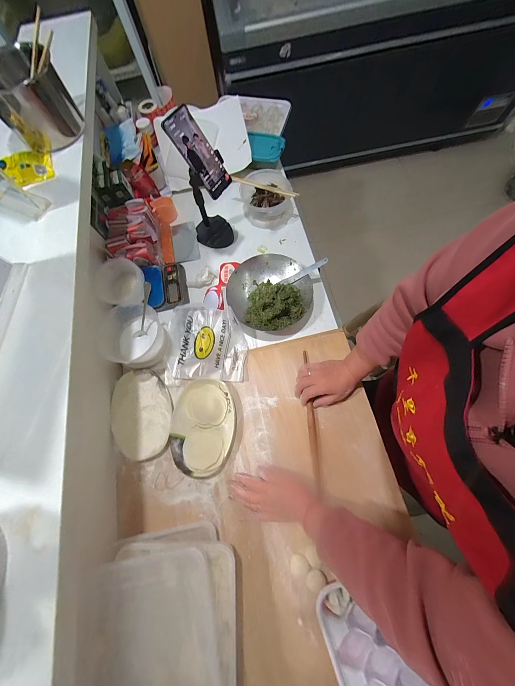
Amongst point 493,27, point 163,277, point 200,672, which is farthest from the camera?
point 493,27

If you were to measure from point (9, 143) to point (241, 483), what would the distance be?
85.8 centimetres

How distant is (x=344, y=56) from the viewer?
3.954 ft

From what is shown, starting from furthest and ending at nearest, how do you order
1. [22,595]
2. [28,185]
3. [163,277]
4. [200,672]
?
[163,277]
[28,185]
[200,672]
[22,595]

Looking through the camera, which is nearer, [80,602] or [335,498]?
[80,602]

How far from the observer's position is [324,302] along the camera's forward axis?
25.58 inches

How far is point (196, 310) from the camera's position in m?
0.651

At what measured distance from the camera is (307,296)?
0.619 meters

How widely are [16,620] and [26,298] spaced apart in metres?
0.406

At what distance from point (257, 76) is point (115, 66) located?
796 millimetres

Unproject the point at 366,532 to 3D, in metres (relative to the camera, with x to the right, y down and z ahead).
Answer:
(0.158, 0.274, 0.365)

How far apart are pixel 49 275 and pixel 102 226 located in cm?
36.4

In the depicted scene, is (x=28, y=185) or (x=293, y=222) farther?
(x=293, y=222)

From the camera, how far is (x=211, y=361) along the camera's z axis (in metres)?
0.600

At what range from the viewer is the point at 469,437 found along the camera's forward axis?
21.5cm

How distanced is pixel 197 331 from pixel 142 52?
64.21 inches

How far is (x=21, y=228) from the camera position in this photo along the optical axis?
42.2 centimetres

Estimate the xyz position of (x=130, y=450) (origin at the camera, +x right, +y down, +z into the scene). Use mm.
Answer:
(-280, 234, 537)

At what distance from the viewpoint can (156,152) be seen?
0.829m

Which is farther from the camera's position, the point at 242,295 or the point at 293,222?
the point at 293,222

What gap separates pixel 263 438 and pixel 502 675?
1.283 ft

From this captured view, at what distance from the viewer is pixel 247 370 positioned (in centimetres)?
58.6

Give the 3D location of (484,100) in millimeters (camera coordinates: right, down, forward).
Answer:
(1461, -1568, 1491)
